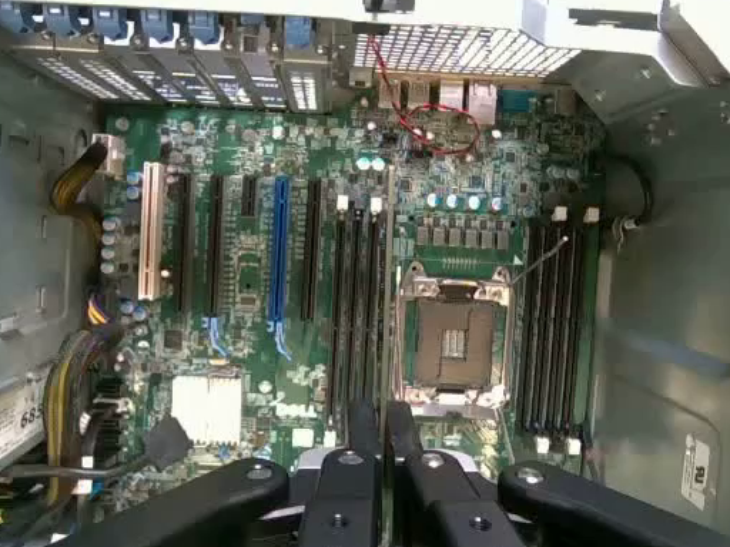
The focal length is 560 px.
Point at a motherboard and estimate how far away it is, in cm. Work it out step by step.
Pixel: (301, 264)
Endpoints: (95, 309), (591, 278)
Size in pixels = sqrt((591 - 95)^2 + (309 - 278)^2) = 497 px
Actual size ≈ 31.0 cm
Distance = focal length * actual size / size in pixels = 560 * 31.0 / 497 = 34.9 cm
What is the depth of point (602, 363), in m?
0.359
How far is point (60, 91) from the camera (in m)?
0.310
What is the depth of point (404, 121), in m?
0.351
